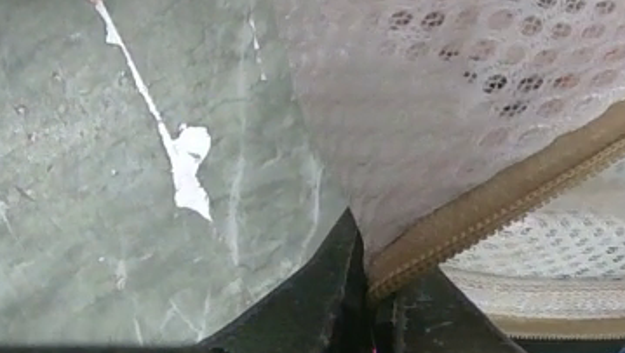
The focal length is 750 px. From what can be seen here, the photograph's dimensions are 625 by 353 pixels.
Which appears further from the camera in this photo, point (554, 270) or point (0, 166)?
point (0, 166)

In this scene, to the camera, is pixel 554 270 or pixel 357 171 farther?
pixel 554 270

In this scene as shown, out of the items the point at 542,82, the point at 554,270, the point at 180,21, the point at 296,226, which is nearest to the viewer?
the point at 542,82

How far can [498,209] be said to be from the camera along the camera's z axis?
92mm

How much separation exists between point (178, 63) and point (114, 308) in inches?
3.39

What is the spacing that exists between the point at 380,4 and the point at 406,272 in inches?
1.46

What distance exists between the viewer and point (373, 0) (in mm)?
104

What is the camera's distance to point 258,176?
25.3 cm

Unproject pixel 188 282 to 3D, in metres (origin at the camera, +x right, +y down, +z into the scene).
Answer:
(-0.040, 0.035, 0.263)

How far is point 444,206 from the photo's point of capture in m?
0.098

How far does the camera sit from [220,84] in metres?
0.234

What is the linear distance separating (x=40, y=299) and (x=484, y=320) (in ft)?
0.634

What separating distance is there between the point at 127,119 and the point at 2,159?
3.5cm

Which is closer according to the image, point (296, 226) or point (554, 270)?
point (554, 270)

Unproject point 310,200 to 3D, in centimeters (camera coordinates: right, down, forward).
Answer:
(0.0, 0.8, 26.3)

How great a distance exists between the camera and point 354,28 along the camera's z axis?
10.7cm

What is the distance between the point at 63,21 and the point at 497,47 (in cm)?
15.1

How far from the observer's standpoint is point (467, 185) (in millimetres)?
95

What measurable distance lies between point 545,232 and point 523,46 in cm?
8.4

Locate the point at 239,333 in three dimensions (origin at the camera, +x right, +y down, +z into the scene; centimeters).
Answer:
(-0.8, 1.8, 8.8)

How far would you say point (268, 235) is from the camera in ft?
0.867

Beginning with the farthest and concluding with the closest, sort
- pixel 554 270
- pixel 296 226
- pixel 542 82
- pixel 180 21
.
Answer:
1. pixel 296 226
2. pixel 180 21
3. pixel 554 270
4. pixel 542 82

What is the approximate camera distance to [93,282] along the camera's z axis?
252mm
